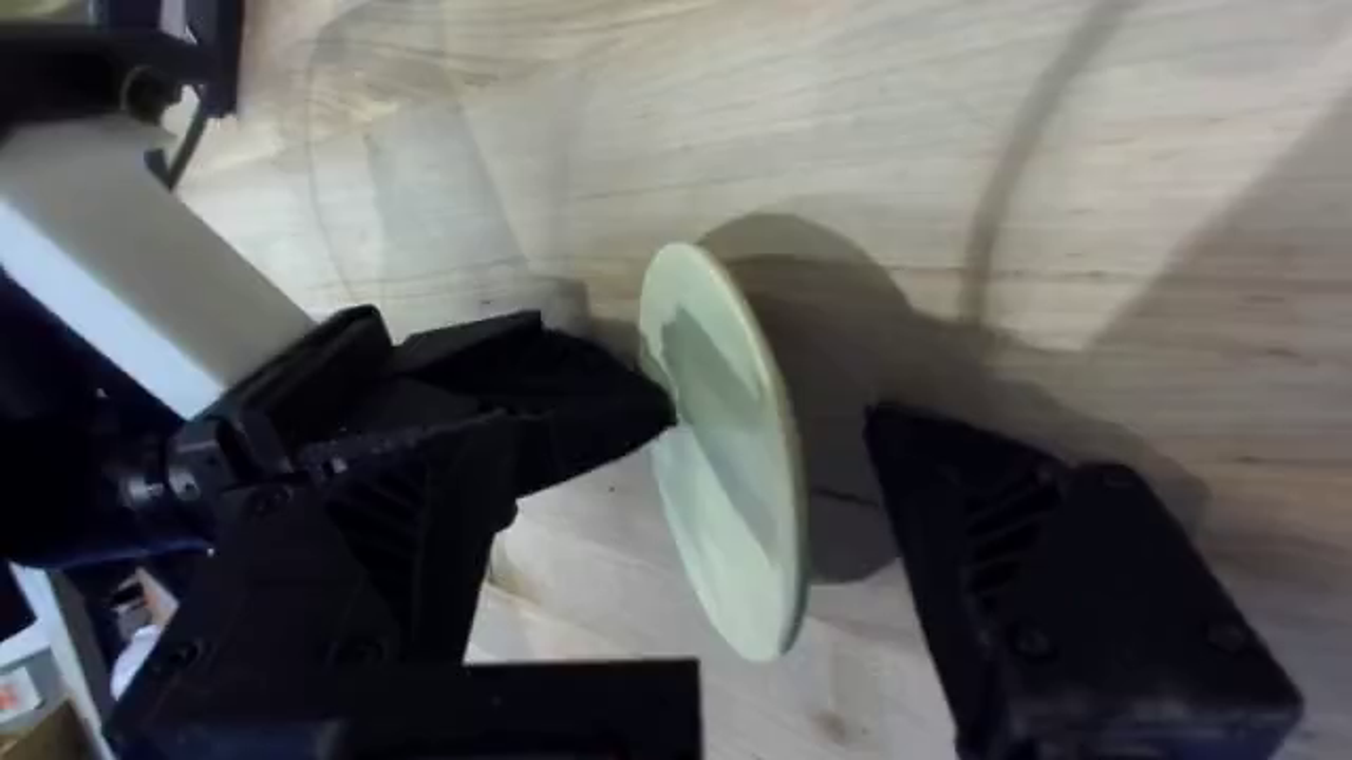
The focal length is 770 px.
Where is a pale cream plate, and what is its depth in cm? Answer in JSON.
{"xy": [725, 457], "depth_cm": 20.9}
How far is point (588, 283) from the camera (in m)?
0.274
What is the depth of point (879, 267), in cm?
19.4
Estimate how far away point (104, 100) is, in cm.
25.2
